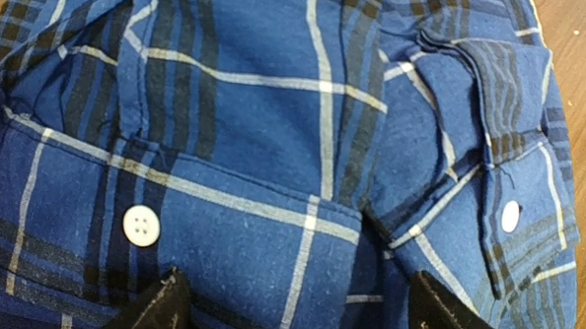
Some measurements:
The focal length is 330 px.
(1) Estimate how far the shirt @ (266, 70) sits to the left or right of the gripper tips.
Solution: left: 1.0 centimetres
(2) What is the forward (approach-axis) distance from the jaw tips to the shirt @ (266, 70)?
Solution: approximately 3.5 centimetres
